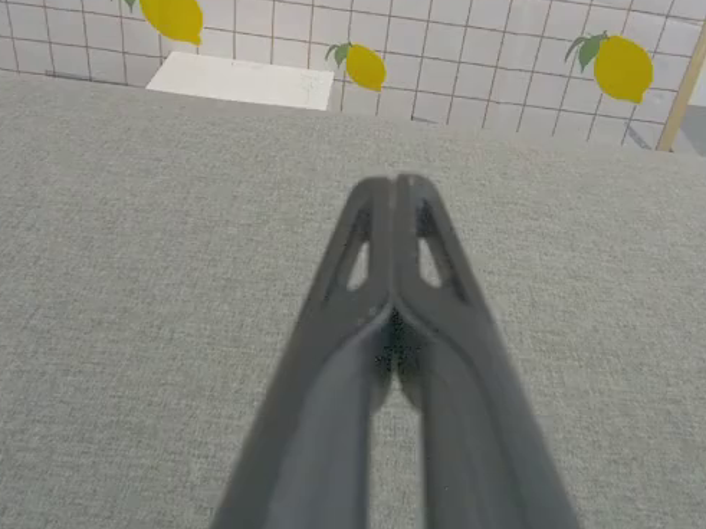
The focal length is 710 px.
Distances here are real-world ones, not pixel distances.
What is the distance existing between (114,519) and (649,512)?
0.158 metres

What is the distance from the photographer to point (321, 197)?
0.334m

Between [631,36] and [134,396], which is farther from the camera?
[631,36]

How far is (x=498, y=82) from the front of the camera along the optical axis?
0.908m

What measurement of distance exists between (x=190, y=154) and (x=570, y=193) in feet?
0.647

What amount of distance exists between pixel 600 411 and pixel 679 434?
2.7cm

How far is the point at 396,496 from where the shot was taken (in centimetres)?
22.2

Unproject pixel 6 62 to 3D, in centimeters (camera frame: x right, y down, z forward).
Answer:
(-47.5, -27.6, 93.2)

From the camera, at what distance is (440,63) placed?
89.4 cm

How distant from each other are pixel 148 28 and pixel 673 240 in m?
0.757

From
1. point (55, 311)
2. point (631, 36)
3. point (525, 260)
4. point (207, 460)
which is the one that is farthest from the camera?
point (631, 36)

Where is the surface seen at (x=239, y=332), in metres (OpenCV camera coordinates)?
(-0.041, 0.024, 0.263)

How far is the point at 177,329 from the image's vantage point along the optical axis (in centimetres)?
26.2

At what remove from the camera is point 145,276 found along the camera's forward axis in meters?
0.282

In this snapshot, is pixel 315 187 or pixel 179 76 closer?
pixel 315 187

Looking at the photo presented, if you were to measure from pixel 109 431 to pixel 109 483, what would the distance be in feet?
0.059

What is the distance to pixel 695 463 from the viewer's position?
24.0cm

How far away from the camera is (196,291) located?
0.910 ft

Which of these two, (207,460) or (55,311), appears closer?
(207,460)

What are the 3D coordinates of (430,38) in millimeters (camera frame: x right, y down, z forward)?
(100, -293, 872)

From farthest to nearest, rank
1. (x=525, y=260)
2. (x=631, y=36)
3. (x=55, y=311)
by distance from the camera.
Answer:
(x=631, y=36) → (x=525, y=260) → (x=55, y=311)

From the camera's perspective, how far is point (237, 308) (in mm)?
272

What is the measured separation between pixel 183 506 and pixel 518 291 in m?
0.152
